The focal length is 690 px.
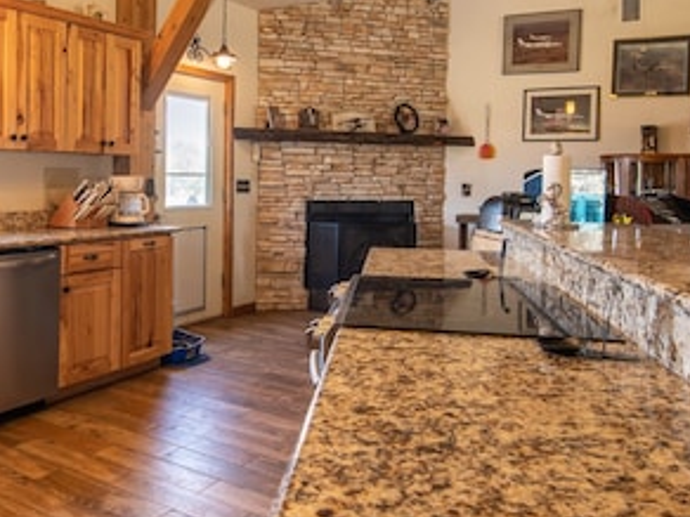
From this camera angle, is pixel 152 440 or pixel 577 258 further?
pixel 152 440

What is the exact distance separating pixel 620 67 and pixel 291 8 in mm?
2772

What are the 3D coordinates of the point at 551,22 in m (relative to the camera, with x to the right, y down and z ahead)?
(1.72, -2.02, 6.06)

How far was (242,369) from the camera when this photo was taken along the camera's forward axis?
4.20 metres

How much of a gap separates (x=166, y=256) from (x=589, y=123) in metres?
3.83

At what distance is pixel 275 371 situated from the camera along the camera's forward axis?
4195 millimetres

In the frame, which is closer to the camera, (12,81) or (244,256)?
(12,81)

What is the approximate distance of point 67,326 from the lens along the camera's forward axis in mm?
3396

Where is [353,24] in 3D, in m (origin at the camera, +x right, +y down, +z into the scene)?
(0.05, -2.12, 6.21)

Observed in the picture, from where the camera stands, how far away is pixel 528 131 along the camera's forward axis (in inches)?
244

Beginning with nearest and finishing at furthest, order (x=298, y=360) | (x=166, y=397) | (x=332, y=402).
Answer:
(x=332, y=402), (x=166, y=397), (x=298, y=360)

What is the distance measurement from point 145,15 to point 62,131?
1.13 m

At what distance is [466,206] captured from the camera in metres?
6.39

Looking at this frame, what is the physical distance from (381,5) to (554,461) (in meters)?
6.05

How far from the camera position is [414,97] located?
640 centimetres

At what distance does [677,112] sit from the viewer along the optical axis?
5810 millimetres

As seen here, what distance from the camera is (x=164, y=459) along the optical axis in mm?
2837

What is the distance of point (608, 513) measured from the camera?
2.26 feet

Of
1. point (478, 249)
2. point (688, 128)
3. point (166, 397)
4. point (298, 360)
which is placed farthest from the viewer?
point (688, 128)

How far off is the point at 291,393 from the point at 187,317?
5.80 ft

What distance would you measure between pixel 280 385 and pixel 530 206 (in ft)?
5.54

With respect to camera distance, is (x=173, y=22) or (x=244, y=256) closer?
(x=173, y=22)

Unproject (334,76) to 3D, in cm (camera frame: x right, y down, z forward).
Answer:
(-12, -164, 617)
